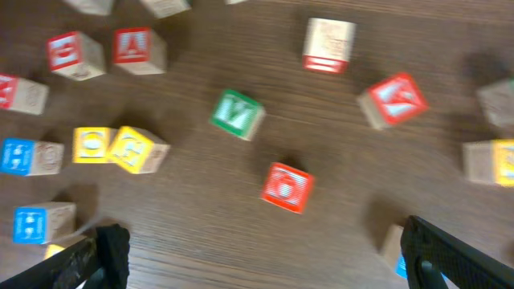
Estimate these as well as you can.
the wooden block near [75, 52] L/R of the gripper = left
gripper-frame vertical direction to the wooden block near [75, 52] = up
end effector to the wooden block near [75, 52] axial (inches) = 6.7
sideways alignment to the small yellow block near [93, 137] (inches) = left by 5.5
